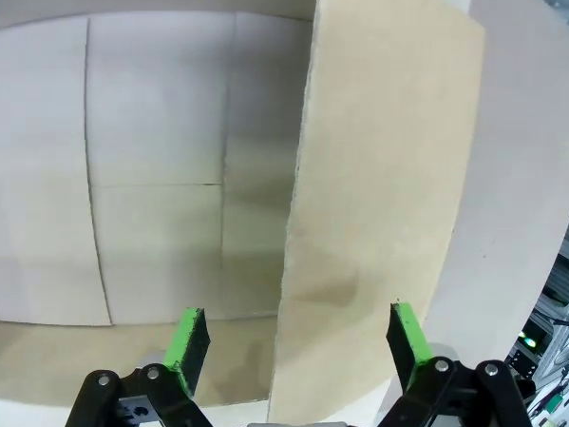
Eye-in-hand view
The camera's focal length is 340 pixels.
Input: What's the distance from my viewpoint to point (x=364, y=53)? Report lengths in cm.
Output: 10.7 cm
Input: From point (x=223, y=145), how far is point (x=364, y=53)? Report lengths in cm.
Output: 14.7 cm
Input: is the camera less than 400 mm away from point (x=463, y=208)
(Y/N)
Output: Y
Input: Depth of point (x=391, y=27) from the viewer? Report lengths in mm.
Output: 110 mm
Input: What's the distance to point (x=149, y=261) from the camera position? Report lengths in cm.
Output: 25.1 cm
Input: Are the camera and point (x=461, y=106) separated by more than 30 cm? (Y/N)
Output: N
